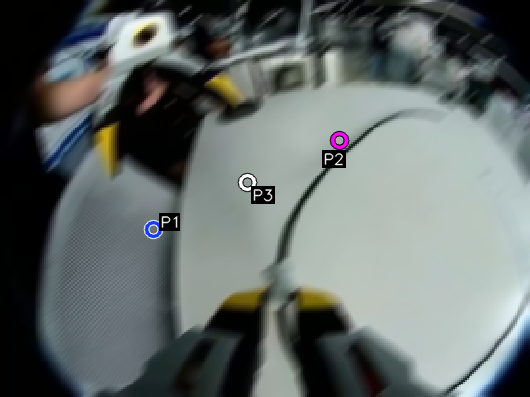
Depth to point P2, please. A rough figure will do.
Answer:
26 cm
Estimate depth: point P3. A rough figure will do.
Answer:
24 cm
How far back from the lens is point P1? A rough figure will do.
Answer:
22 cm
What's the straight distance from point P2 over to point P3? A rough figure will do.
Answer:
16 cm
